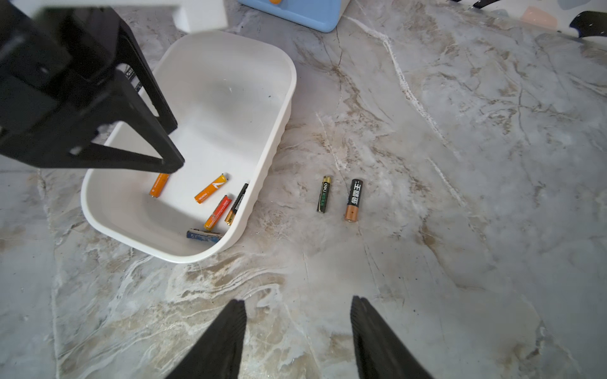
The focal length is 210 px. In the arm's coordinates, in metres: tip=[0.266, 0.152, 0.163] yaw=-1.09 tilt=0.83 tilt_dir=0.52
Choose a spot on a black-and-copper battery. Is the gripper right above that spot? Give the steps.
Black-and-copper battery: pixel (351, 217)
Going straight down, the gripper lands at: (305, 289)
Gap right in the image ≈ 0.054 m
Gap up in the image ≈ 0.073 m
Image right, in the arm's axes = (cos(yaw), sin(yaw)) = (cos(-1.09), sin(-1.09)) = (0.462, -0.887)
Image up, in the arm's axes = (-sin(yaw), cos(yaw)) = (0.887, 0.462)
Move = gap right · image right + gap up · image up = 0.054 · (0.462, -0.887) + 0.073 · (0.887, 0.462) = (0.090, -0.014) m
New position = tip + move = (0.266, 0.152) + (0.090, -0.014) = (0.356, 0.138) m
Length of the move = √(0.090² + (-0.014)²) = 0.091 m
Lined up (within 0.02 m)? 0.091 ≥ 0.02, so no
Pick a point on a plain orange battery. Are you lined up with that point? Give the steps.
Plain orange battery: pixel (161, 180)
Going straight down, the gripper lands at: (305, 289)
Gap right in the image ≈ -0.180 m
Gap up in the image ≈ 0.115 m
Image right, in the arm's axes = (cos(yaw), sin(yaw)) = (cos(-1.09), sin(-1.09)) = (0.462, -0.887)
Image up, in the arm's axes = (-sin(yaw), cos(yaw)) = (0.887, 0.462)
Move = gap right · image right + gap up · image up = -0.180 · (0.462, -0.887) + 0.115 · (0.887, 0.462) = (0.019, 0.213) m
New position = tip + move = (0.266, 0.152) + (0.019, 0.213) = (0.285, 0.365) m
Length of the move = √(0.019² + 0.213²) = 0.214 m
Lined up (within 0.02 m)? 0.214 ≥ 0.02, so no
